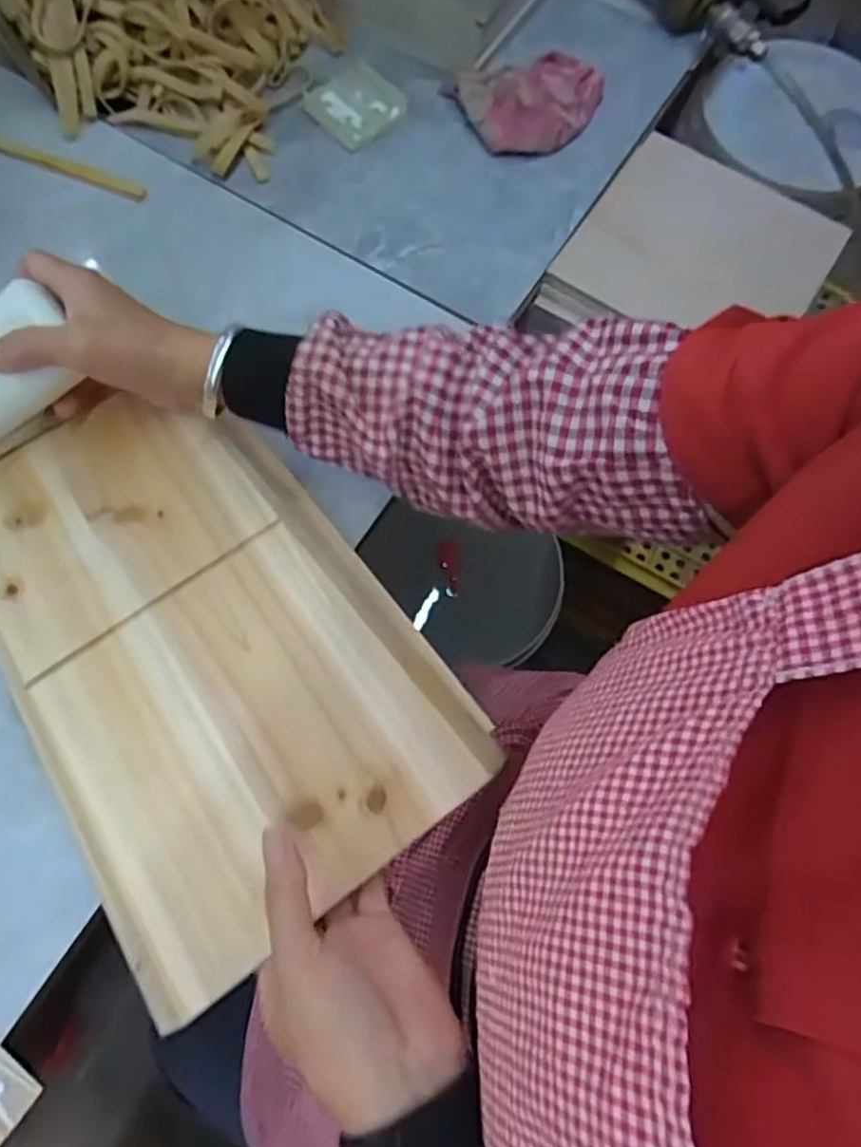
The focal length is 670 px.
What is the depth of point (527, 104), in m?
0.58
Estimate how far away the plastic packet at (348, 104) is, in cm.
59.7
